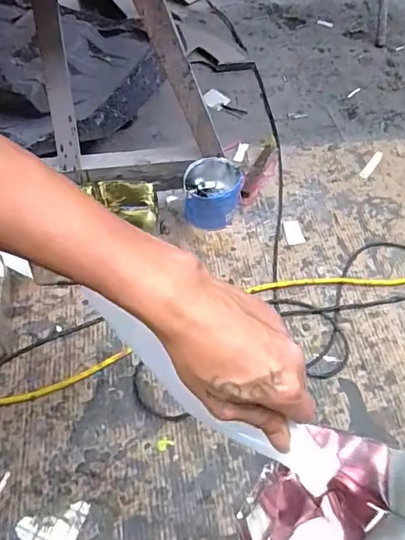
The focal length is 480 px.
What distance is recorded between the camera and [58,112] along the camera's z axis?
1074 millimetres

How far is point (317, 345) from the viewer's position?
2.820 feet

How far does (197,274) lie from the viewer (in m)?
0.33

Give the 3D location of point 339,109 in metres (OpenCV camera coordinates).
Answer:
(0.366, -0.430, 1.217)

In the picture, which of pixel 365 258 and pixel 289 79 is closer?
pixel 365 258

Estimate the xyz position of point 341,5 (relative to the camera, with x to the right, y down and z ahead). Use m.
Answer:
(0.484, -0.916, 1.524)

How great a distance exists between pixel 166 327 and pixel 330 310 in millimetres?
637

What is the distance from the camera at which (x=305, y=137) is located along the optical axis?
114.6 centimetres

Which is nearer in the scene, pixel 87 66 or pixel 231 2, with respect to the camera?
pixel 87 66

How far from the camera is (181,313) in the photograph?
1.022ft

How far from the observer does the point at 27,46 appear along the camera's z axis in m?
1.11

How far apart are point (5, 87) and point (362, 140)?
0.87 meters

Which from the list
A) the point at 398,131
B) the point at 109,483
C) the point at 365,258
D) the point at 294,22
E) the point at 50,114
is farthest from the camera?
the point at 294,22

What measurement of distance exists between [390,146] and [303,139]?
0.22 m

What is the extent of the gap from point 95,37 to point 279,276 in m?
0.80

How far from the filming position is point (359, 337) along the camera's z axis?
0.88 meters

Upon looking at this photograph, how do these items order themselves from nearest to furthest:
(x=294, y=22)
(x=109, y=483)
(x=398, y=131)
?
(x=109, y=483) < (x=398, y=131) < (x=294, y=22)

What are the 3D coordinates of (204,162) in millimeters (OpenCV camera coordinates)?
(4, -219, 943)

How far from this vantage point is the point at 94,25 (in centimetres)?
121.6

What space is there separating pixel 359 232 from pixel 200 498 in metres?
0.58

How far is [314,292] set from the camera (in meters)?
0.91

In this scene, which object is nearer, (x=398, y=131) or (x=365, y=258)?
(x=365, y=258)

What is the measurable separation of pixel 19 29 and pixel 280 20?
0.81 metres
